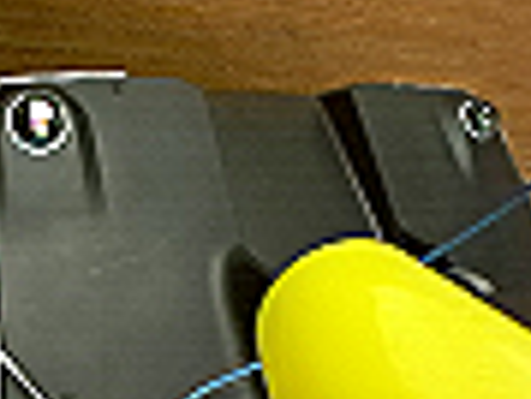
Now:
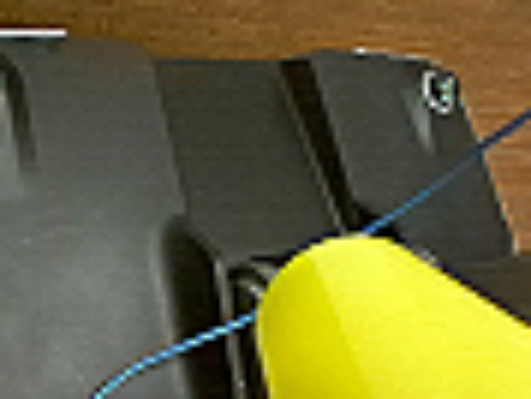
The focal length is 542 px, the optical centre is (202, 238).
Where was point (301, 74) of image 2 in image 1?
[343, 106]
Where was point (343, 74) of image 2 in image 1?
[383, 105]
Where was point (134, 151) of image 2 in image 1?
[193, 184]
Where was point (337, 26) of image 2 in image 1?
[375, 57]
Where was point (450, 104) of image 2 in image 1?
[488, 133]
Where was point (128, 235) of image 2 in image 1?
[190, 263]
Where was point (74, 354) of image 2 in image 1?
[144, 377]
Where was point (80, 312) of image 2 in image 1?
[148, 337]
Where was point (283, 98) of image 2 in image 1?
[327, 129]
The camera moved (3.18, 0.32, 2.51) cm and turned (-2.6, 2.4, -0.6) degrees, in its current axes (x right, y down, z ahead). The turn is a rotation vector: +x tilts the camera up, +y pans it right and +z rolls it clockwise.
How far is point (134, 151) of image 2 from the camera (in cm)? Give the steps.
Same point in image 1: (193, 184)
Lens distortion: small
With the camera's turn undone = (193, 184) rotated by (2.6, -2.4, 0.6) degrees = (171, 159)
Parallax in x = 171 - 134 = 37 px
Pixels from centre = 171 - 202 = -31 px
Depth = (focal length × move right - pixels from centre × move ahead) / parallax = (542 × 3.18 - (-31) × 2.51) / 37 = (1723.56 - (-77.81)) / 37 = 1801.37 / 37 = 48.7 cm
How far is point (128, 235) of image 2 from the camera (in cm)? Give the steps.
Same point in image 1: (190, 263)
Lens distortion: small
With the camera's turn undone = (190, 263) rotated by (2.6, -2.4, 0.6) degrees = (167, 238)
Parallax in x = 167 - 128 = 39 px
Pixels from centre = 167 - 202 = -35 px
Depth = (focal length × move right - pixels from centre × move ahead) / parallax = (542 × 3.18 - (-35) × 2.51) / 39 = (1723.56 - (-87.85)) / 39 = 1811.41 / 39 = 46.4 cm
